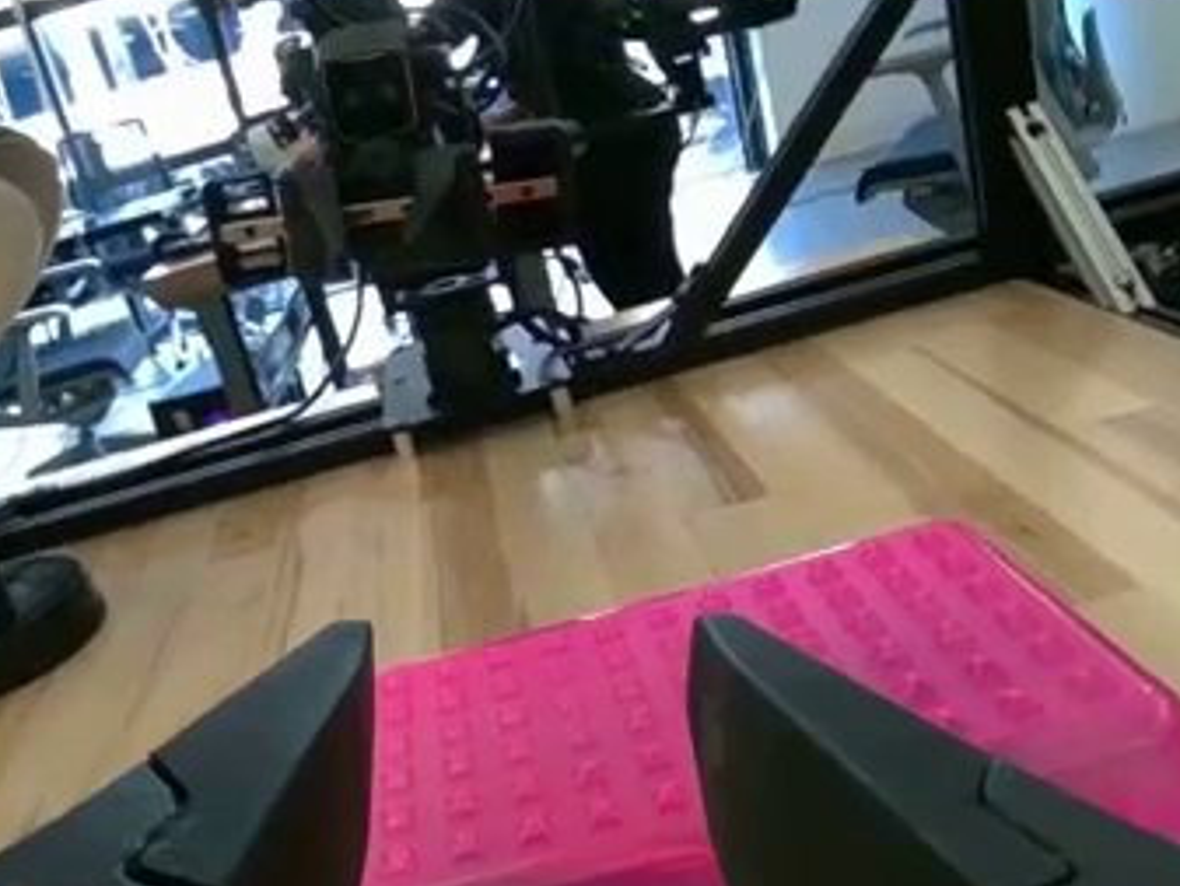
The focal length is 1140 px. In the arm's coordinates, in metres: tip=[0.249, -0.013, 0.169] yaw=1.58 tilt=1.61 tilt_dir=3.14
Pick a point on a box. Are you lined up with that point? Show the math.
Box: pixel (586, 754)
Going straight down, the gripper lands: below the image
Gap right in the image ≈ 0.000 m
Gap up in the image ≈ 0.164 m
Image right, in the arm's axes = (cos(yaw), sin(yaw)) = (cos(1.58), sin(1.58)) = (-0.009, 1.000)
Image up, in the arm's axes = (-sin(yaw), cos(yaw)) = (-1.000, -0.009)
Move = gap right × image right + gap up × image up = 0.000 × (-0.009, 1.000) + 0.164 × (-1.000, -0.009) = (-0.164, -0.001) m
Goal = tip + move = (0.249, -0.013) + (-0.164, -0.001) = (0.085, -0.014) m
Distance to move = √((-0.164)² + (-0.001)²) = 0.164 m
Lined up (within 0.02 m)? 0.164 ≥ 0.02, so no
